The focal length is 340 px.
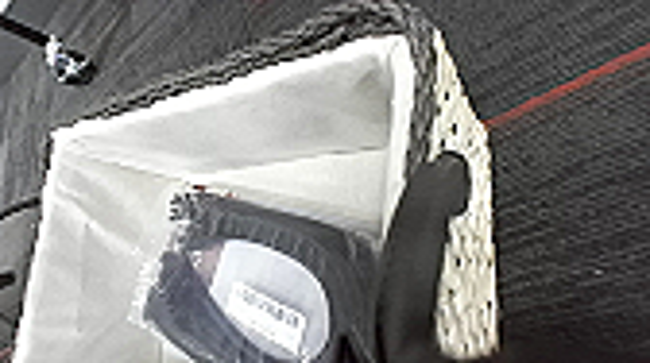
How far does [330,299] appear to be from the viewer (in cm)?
23.7

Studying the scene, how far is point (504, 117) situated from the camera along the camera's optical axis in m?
0.270

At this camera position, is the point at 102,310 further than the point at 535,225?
Yes

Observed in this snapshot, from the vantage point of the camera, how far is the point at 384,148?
0.292 meters

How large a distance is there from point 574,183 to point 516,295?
0.293 feet

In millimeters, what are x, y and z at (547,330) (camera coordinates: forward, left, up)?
(229, -158, -100)

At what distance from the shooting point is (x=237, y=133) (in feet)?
0.892

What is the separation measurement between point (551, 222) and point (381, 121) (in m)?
0.142

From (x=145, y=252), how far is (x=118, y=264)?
2.9cm

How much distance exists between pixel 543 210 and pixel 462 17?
185mm

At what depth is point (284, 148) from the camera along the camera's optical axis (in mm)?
308

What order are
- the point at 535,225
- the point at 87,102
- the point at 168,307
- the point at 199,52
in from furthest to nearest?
the point at 87,102 > the point at 199,52 > the point at 168,307 > the point at 535,225

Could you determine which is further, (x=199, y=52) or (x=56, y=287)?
(x=199, y=52)

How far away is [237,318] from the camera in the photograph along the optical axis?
0.291m

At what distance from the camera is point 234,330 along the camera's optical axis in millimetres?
288

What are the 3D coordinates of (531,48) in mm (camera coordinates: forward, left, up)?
(269, -173, 109)

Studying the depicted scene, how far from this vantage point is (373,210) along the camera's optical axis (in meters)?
0.292

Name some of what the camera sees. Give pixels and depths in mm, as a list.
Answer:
- white label (245, 291): 297 mm
